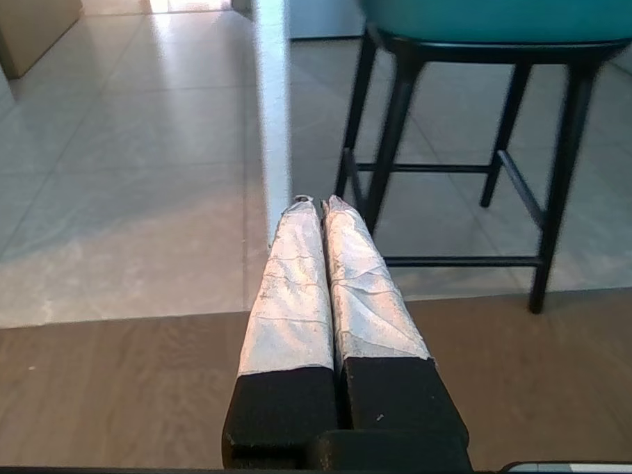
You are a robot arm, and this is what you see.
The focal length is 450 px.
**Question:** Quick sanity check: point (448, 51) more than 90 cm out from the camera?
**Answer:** no

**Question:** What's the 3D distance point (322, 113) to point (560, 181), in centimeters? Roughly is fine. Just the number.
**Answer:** 102

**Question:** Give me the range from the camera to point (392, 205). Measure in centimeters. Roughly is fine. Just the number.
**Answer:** 125

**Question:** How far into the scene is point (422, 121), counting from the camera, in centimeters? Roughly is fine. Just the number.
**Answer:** 163

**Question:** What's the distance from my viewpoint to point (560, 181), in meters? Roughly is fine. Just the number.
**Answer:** 0.81

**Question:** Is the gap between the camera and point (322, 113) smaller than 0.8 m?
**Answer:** no

